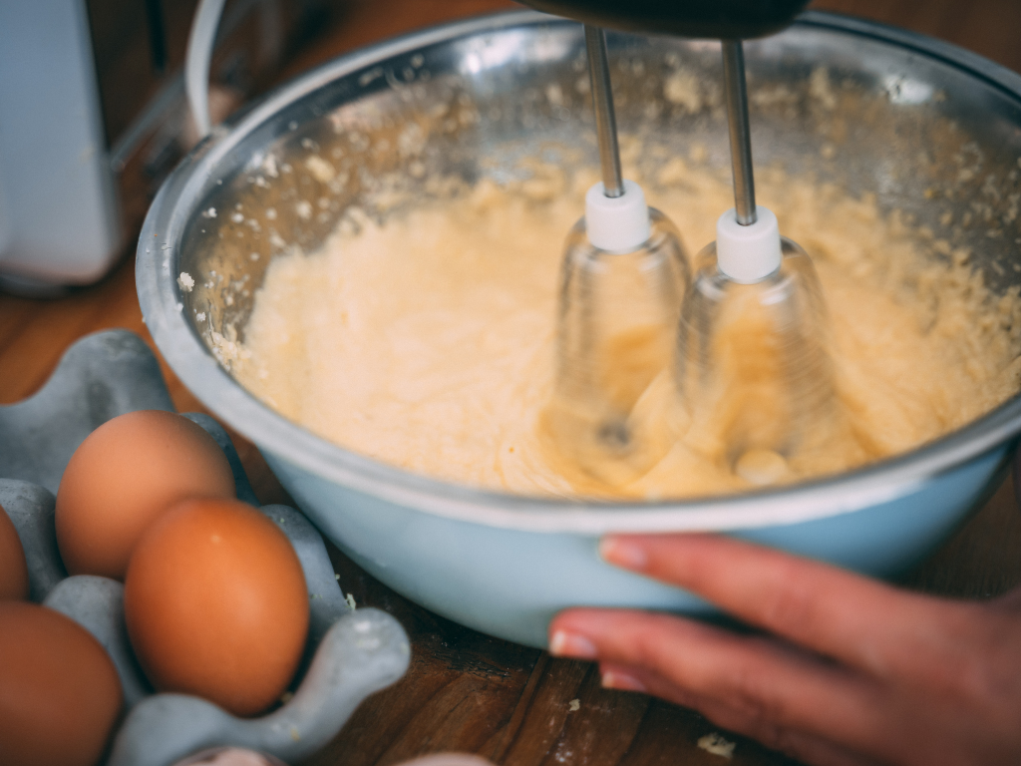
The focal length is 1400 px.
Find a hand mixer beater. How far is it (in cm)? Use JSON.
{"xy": [612, 304], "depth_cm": 43.0}
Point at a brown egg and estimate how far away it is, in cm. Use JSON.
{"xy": [216, 603], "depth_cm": 33.1}
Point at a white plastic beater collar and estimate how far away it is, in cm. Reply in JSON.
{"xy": [748, 246], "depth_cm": 37.5}
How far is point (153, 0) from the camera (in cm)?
53.5
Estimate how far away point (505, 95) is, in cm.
50.0
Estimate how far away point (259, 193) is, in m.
0.452
